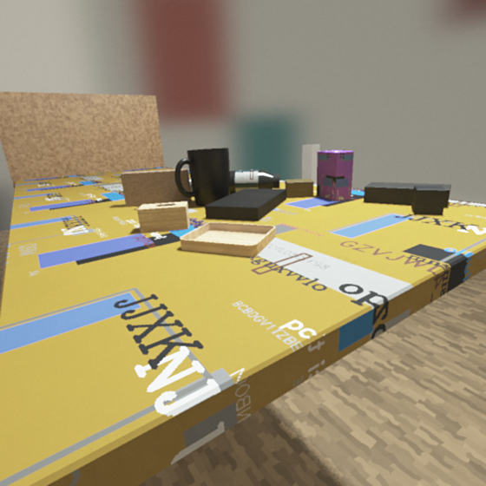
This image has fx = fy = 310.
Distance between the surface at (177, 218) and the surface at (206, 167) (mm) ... 152
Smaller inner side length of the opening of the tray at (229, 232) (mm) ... 73
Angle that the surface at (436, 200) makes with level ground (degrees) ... 90
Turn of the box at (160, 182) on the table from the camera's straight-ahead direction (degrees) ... 89
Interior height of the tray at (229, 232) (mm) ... 10
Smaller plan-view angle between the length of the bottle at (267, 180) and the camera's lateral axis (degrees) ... 8
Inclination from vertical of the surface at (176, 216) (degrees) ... 0
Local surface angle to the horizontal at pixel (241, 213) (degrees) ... 90
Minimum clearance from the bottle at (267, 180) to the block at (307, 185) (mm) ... 17
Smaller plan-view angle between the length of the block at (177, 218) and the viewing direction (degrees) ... 86
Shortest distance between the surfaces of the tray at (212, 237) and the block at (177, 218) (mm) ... 35
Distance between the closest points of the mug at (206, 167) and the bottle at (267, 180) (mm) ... 39
